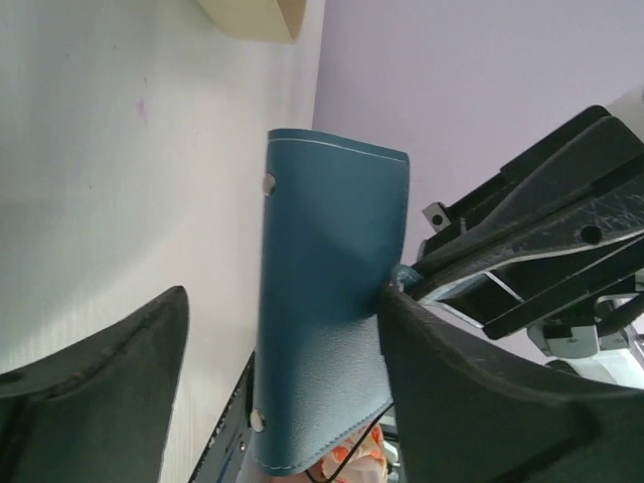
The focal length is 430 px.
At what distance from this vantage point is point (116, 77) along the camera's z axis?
14.8 centimetres

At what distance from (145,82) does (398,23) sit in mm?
650

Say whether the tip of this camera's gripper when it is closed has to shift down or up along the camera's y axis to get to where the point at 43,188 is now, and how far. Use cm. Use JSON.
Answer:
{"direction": "up", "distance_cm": 3.4}

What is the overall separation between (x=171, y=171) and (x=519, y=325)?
0.604 ft

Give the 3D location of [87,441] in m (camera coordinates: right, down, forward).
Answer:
(-0.040, 0.034, 0.070)

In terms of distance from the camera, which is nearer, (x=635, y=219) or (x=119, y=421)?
(x=119, y=421)

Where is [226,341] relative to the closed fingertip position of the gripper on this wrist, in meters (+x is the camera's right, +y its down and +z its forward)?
(-0.067, 0.067, 0.213)

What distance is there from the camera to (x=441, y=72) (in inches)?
28.84

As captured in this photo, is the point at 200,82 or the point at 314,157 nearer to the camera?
the point at 314,157

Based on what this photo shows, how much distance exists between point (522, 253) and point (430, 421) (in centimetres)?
10.1

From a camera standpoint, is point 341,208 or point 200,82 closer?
point 341,208

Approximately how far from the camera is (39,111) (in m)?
0.113

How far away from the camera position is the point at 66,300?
13.7 centimetres

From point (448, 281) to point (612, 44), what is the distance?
0.742 m

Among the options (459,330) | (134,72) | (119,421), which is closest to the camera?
(119,421)

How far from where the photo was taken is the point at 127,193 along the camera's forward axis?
166mm

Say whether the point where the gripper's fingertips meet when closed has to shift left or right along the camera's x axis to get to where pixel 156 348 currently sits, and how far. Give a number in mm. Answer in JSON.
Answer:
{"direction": "left", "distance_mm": 28}

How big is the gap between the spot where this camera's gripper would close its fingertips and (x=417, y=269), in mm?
53

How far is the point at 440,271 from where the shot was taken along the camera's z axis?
6.53 inches

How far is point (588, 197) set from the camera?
18.9cm

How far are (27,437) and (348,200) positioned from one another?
0.102 metres

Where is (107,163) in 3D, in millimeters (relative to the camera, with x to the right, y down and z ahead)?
(-77, -28, 149)

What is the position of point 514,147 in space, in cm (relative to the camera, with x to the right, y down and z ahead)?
(32.4, -15.9, 75.7)

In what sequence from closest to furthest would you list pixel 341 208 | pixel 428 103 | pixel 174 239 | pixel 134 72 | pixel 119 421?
pixel 119 421 → pixel 341 208 → pixel 134 72 → pixel 174 239 → pixel 428 103

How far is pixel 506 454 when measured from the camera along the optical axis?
0.065 m

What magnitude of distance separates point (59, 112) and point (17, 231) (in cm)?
3.8

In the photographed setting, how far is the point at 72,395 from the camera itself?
65mm
